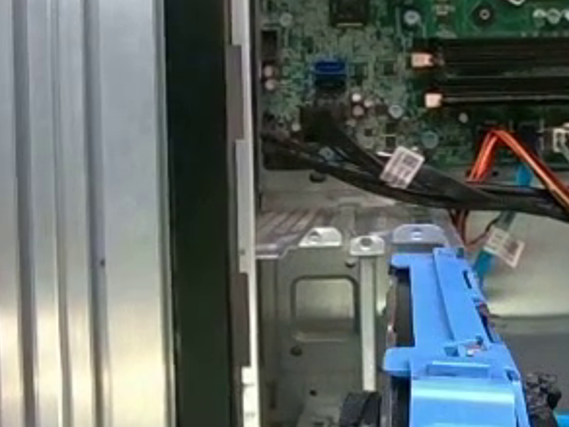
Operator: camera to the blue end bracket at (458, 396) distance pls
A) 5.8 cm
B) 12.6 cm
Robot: B
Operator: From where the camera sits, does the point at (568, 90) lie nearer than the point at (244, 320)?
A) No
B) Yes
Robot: A
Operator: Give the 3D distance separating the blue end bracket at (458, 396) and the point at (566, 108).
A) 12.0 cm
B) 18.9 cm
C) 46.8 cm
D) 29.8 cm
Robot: D
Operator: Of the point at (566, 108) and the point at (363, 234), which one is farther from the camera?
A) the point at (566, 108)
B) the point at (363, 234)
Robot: A
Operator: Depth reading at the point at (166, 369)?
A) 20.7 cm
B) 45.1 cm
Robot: B
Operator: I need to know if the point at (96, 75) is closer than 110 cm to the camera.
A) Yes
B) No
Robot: A
